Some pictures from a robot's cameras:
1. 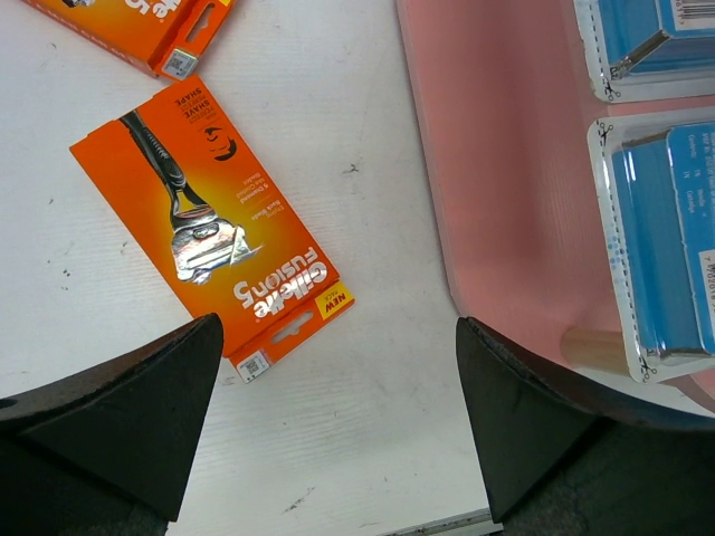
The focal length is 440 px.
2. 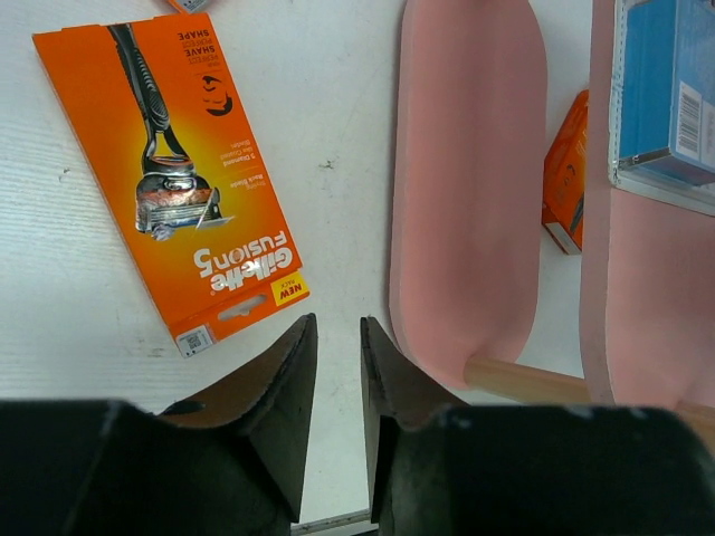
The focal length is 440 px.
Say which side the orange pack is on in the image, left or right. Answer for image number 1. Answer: Left
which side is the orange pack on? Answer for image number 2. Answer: Right
